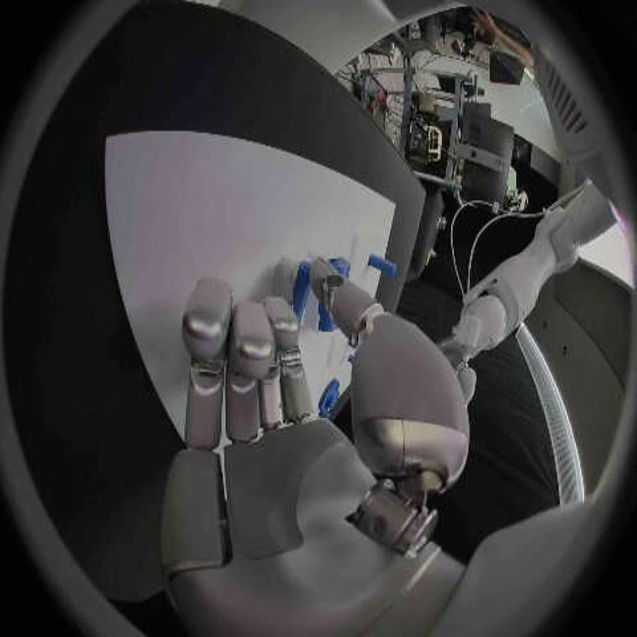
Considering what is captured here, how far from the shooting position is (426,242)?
125.5 centimetres

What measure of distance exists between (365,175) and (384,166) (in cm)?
6.0

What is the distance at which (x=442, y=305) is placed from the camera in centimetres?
242.1

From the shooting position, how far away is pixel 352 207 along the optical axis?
17.9cm

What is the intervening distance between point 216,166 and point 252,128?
0.030 m

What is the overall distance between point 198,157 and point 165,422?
141mm

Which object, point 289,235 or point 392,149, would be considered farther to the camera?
point 392,149

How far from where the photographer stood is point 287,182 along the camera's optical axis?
11.0 cm

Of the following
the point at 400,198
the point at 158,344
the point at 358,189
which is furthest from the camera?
the point at 400,198

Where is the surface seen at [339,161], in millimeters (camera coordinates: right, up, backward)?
(24, 117, -141)

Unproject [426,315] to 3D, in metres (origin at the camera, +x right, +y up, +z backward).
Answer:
(1.497, 0.029, -2.080)

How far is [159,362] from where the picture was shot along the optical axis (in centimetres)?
8.4

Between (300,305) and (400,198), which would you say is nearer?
(300,305)

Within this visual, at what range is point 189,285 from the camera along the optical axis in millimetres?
86

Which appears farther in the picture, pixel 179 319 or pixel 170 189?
pixel 179 319

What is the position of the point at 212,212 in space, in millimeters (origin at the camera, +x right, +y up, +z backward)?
(-55, 46, -82)

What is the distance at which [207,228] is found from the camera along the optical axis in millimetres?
84

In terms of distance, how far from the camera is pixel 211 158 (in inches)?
2.74

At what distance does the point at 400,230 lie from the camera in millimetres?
371

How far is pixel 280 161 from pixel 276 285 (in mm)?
75

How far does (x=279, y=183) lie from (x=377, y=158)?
16.4cm

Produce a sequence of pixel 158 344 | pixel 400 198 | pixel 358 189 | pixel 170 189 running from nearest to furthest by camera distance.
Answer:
1. pixel 170 189
2. pixel 158 344
3. pixel 358 189
4. pixel 400 198
